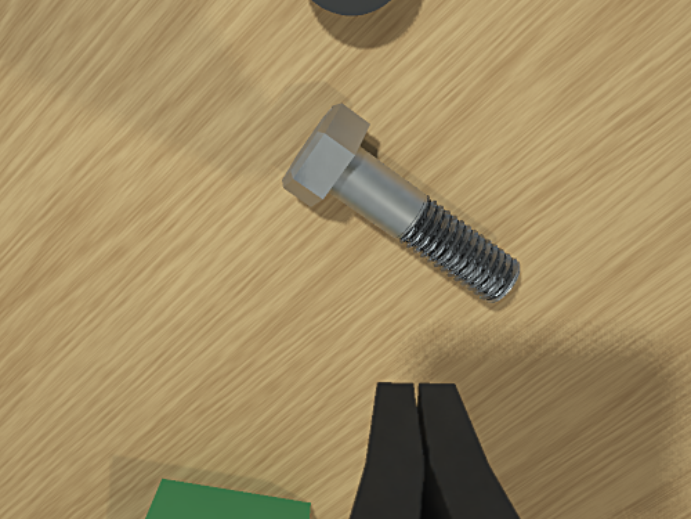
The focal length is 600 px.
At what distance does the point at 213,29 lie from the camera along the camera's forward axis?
0.550 ft

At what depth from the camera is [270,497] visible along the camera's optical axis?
227 millimetres

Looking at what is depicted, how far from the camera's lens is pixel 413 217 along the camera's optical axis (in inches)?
6.53

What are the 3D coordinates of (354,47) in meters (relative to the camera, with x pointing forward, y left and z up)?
(0.169, -0.002, 0.059)

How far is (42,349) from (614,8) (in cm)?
20.6

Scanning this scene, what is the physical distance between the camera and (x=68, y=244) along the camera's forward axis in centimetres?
19.2

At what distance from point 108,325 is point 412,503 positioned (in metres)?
0.155

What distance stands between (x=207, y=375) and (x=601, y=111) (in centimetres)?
15.1

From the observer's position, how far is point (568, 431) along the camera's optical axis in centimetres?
21.5

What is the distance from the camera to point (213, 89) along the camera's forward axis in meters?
0.173

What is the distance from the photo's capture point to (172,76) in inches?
6.79

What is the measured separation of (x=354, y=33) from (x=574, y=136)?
70 mm

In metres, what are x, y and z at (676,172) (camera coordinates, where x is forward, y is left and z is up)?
(0.180, -0.099, 0.026)

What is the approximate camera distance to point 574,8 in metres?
0.164
